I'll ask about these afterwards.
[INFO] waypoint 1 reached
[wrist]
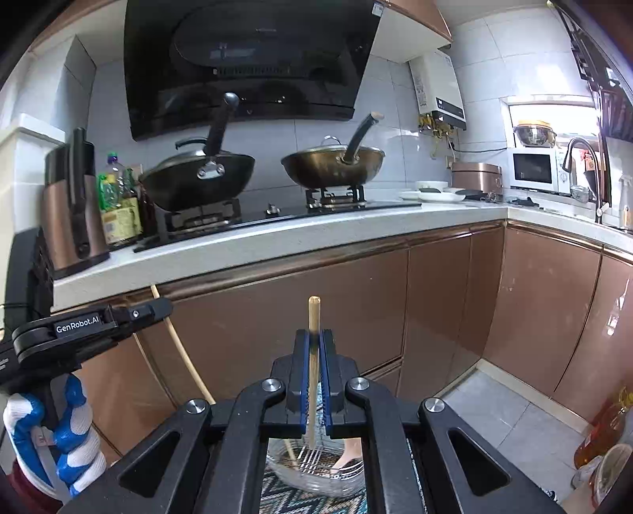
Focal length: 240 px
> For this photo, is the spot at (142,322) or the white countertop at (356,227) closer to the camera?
the spot at (142,322)
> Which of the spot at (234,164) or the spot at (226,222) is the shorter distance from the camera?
the spot at (234,164)
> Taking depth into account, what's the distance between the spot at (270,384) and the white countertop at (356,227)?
388 mm
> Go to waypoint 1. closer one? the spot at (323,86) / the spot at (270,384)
the spot at (270,384)
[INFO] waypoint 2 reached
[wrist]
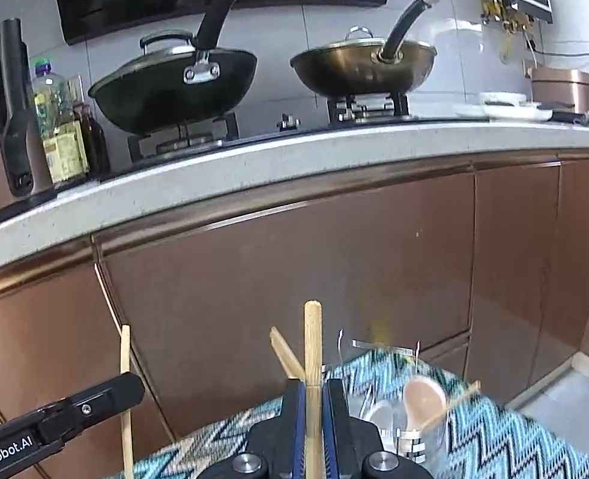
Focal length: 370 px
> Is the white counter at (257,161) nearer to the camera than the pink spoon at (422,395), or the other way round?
the pink spoon
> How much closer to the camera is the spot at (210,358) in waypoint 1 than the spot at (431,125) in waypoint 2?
110 mm
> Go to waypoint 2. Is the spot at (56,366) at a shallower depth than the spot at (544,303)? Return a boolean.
true
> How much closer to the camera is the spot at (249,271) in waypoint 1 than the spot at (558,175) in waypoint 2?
260 mm
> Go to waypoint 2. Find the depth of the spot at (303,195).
461 mm
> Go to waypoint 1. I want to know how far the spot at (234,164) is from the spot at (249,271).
283 mm
